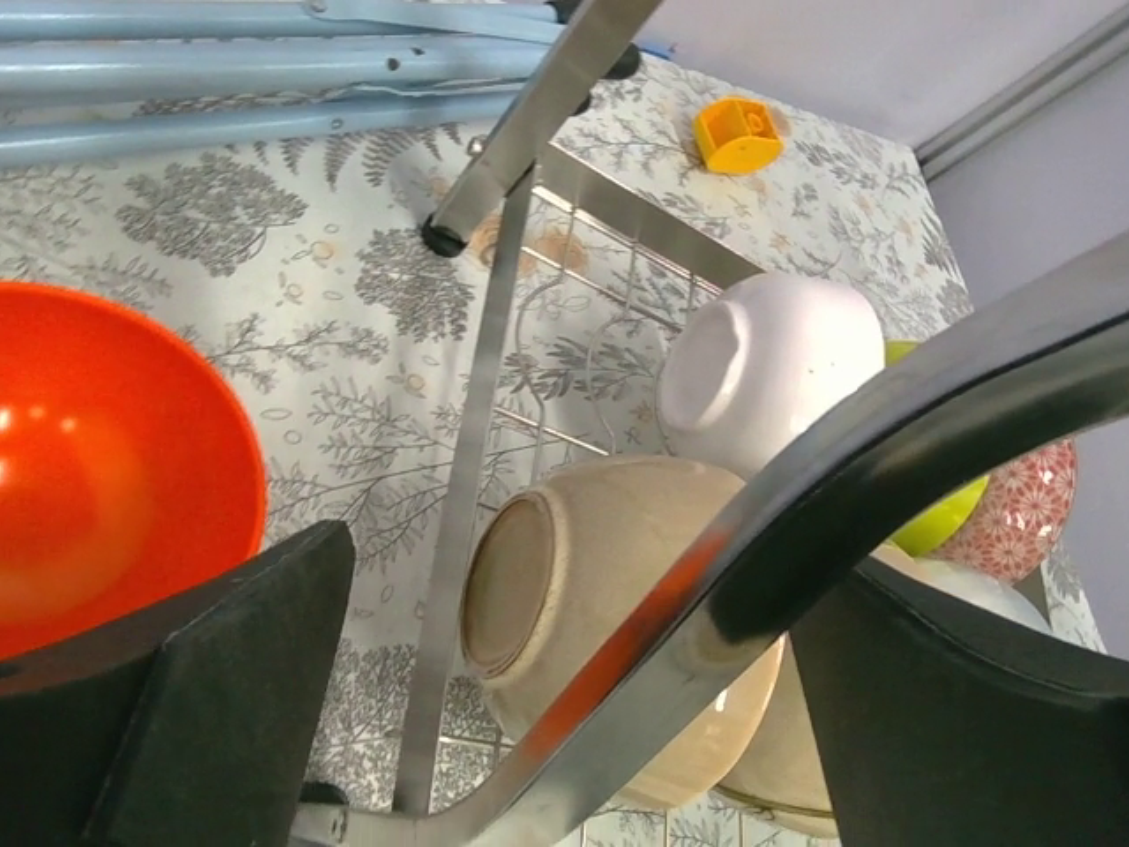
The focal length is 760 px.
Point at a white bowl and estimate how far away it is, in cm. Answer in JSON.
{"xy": [780, 348], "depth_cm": 29.4}
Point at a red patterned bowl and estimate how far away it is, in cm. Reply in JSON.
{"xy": [1008, 533], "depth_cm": 35.6}
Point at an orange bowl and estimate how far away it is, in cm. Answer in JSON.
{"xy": [48, 463], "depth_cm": 20.8}
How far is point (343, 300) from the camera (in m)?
0.336
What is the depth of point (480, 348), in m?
0.336
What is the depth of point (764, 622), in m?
0.104
